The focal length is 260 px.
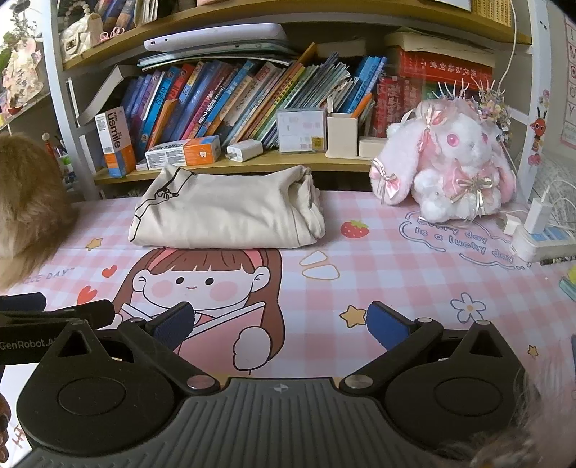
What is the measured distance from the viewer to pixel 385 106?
39.0 cm

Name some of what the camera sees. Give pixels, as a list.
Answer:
- power strip (540, 241)

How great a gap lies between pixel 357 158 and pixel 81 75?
64.1 cm

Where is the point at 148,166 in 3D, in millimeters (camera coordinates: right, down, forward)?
(-259, -146, 477)

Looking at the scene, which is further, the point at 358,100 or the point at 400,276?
the point at 358,100

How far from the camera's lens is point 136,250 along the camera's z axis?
13.45 inches

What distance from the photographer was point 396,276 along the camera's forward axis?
0.268 meters

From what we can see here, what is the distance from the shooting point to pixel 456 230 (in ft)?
1.051

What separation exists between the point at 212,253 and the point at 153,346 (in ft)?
0.849

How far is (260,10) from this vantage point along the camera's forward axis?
12.05 inches

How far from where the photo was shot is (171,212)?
317 millimetres

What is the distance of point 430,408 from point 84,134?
670mm

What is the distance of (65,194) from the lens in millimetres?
428

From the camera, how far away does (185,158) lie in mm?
465

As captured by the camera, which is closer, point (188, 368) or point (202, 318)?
point (188, 368)

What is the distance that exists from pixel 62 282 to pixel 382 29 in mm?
711

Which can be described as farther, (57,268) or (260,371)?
(57,268)

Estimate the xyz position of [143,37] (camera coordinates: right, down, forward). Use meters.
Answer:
(-0.246, -0.366, 0.336)
